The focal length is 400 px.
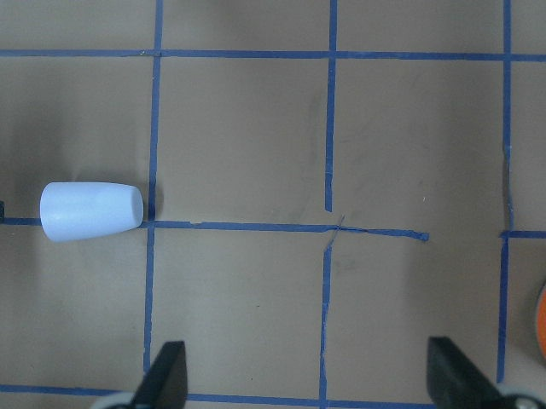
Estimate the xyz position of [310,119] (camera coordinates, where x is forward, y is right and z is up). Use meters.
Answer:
(0.546, 0.051, 0.119)

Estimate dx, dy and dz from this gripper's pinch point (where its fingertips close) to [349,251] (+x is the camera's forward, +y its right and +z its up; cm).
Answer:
(38.0, 9.0, -0.5)

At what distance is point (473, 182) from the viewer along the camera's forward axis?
0.537 m

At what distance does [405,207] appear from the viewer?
21.24 inches

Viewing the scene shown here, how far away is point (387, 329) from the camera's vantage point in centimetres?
53.7

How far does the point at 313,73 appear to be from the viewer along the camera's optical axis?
0.547 m

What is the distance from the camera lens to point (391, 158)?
54.2 centimetres

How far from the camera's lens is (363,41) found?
0.546m

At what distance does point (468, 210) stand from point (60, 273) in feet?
1.872

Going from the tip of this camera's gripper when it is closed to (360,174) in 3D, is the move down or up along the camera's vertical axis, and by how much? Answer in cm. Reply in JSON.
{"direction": "up", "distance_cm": 10.1}

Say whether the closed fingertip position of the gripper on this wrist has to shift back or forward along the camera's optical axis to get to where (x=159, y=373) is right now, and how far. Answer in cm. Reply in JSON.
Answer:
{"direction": "back", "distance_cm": 3.9}

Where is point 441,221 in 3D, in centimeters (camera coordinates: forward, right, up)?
(53.7, 22.7, -2.2)

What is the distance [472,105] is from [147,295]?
51.7cm

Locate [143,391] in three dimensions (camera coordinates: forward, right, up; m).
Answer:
(0.112, -0.037, -0.053)

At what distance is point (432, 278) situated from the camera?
0.536 meters

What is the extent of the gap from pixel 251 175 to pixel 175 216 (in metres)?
0.120

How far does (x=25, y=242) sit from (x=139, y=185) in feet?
0.597

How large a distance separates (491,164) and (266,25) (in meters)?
0.363

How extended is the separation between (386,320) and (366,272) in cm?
7.1

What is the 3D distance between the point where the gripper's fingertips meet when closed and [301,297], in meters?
0.388

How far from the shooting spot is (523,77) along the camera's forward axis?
0.538 m

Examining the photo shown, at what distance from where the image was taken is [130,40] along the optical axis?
21.90 inches
